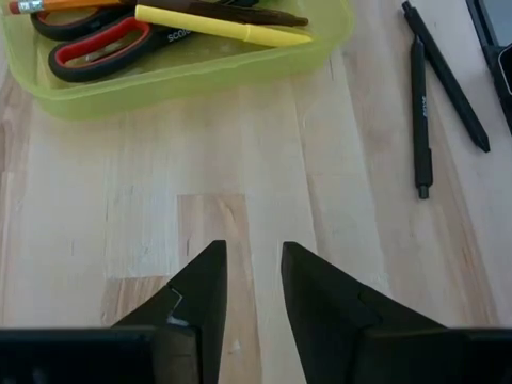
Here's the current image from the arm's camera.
Input: which way in the cam pic up or down so the jaws face the black pen near (418, 86)
Answer in a sentence.
Output: Camera frame says up.
Input: Do you know how far the fingertips are from the thick yellow pencil near (253, 33), in cm? Tell me briefly.
Output: 18.8 centimetres.
Input: Which side of the fingers is the black pen near (418, 86) on, and how far over, in cm? Tell me briefly.
Output: 14.5 centimetres right, approximately.
Input: How far ahead of your fingertips is the black pen near (418, 86), counting only the way the gripper faces, in cm? Tell me briefly.
Output: 19.1 centimetres from the fingertips.
